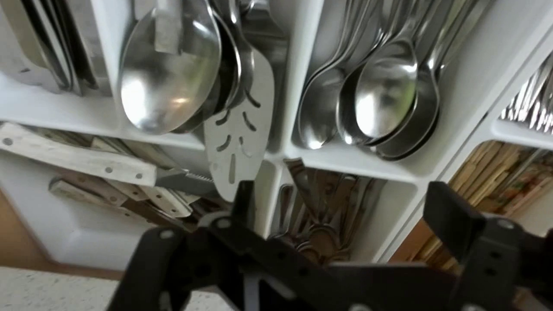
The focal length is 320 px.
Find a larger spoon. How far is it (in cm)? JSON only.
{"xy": [171, 82], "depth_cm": 20.1}
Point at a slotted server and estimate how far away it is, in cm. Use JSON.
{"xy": [242, 129], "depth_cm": 22.8}
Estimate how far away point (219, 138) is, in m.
0.23
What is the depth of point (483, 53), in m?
0.20
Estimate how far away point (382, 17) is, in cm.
20.0
